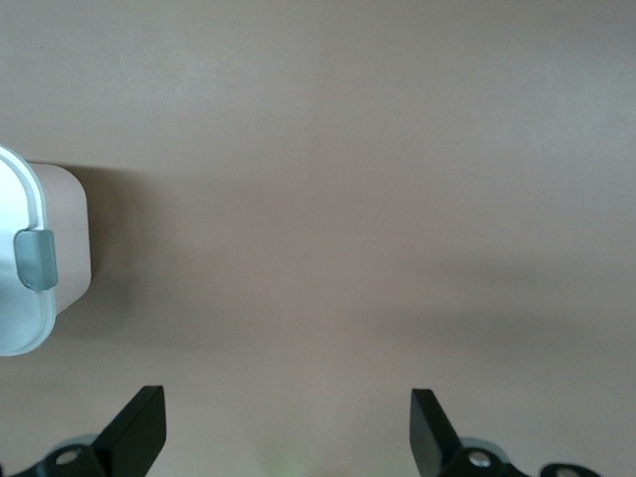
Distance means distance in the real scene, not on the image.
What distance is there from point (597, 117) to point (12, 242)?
2.363 feet

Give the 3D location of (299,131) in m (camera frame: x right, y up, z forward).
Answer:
(-0.025, 0.144, 0.564)

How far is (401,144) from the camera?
1.845 feet

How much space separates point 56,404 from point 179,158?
0.454m

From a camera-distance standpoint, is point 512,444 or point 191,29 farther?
point 512,444

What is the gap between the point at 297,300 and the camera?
0.614m

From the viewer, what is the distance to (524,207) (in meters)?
0.572

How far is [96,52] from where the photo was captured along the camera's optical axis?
21.80 inches

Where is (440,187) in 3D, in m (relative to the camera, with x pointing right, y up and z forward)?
(0.167, 0.070, 0.572)

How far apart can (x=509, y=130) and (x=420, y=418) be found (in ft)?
1.688

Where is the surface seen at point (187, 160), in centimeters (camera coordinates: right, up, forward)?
(-18.0, 10.8, 57.8)

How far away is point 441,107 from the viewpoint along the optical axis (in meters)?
0.551

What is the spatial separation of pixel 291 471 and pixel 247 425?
108mm

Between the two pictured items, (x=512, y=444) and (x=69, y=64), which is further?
(x=512, y=444)

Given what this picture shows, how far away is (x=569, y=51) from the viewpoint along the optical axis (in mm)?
530

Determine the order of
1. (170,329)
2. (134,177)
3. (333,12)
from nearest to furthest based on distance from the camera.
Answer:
(333,12) → (134,177) → (170,329)

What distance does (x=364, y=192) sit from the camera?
0.578 m

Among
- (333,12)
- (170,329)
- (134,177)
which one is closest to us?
(333,12)

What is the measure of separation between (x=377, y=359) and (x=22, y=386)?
0.569m

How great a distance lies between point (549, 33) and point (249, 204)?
44.5 cm

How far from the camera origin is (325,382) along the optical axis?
0.639 metres

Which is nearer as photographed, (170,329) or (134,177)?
(134,177)

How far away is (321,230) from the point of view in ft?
1.939
